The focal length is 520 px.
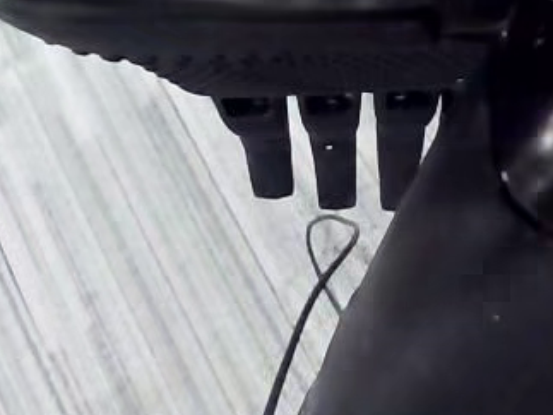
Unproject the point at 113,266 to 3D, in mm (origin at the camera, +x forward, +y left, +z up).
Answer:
(775, 212, -79)

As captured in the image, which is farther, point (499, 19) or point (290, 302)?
point (290, 302)

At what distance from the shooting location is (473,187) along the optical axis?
0.067 metres

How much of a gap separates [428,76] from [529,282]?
0.032m

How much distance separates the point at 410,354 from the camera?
0.081 m

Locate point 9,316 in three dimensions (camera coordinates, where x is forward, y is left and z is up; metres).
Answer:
(0.837, 0.360, -0.150)

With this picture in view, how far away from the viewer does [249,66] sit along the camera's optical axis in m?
0.074

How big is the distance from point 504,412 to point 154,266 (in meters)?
0.708

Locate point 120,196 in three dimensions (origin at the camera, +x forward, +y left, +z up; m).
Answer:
(0.772, 0.204, 0.016)

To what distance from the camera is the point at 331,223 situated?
0.661 meters

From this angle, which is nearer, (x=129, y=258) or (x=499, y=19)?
(x=499, y=19)

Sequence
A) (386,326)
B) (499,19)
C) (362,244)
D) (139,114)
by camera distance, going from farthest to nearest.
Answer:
(139,114)
(362,244)
(386,326)
(499,19)

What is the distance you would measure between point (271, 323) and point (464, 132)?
645 millimetres

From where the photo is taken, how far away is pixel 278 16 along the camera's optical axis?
2.45 inches

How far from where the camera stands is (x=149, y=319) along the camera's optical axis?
2.480 ft

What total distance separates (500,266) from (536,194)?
0.012m

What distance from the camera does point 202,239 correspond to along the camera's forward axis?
2.385 feet

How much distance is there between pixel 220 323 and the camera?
28.29 inches

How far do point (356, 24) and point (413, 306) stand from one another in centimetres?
4.4

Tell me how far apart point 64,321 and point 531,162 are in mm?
822

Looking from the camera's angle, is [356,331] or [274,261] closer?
[356,331]

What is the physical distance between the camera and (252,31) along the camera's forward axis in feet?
0.216

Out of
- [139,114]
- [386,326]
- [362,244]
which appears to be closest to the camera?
[386,326]
